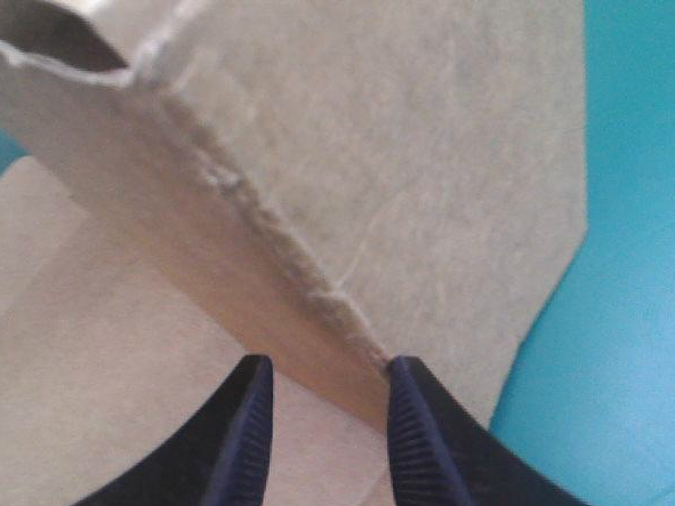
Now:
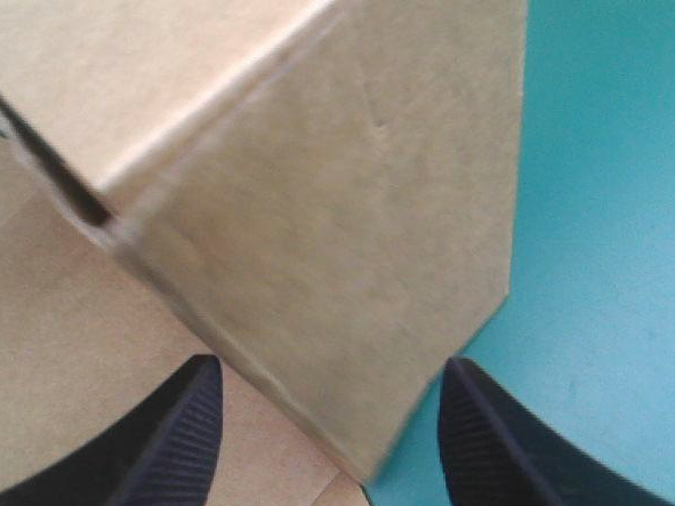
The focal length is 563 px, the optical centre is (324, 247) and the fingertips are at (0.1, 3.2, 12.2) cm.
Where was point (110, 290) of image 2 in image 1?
[162, 289]
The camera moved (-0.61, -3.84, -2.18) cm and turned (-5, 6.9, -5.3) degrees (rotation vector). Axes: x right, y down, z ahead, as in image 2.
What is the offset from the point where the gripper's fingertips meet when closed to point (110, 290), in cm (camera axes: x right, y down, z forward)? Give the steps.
In image 1: (162, 289)
Lens distortion: small
Without the rotation = (162, 289) rotated by (5, -6.9, 5.3) degrees = (85, 222)
Disparity in y = 222 - 290 = -68 px
Pixels from centre = 222 - 247 = -25 px
Depth = (focal length * move down - pixels from centre * move ahead) / disparity = (563 * (-3.84) - (-25) * (-2.18)) / (-68) = (-2161.92 - 54.5) / (-68) = -2216.42 / (-68) = 32.6 cm
Right of the camera = (x - centre x) * depth / focal length = (110 - 324) * 32.6 / 563 = -12.4 cm
Down from the camera = (y - centre y) * depth / focal length = (290 - 247) * 32.6 / 563 = 2.5 cm
From the fingertips = (right, down, depth) - fingertips = (-12.4, 2.5, 32.6) - (0.1, 3.2, 12.2) = (-12.5, -0.7, 20.4) cm
Would closing now pinch that exact spot? no
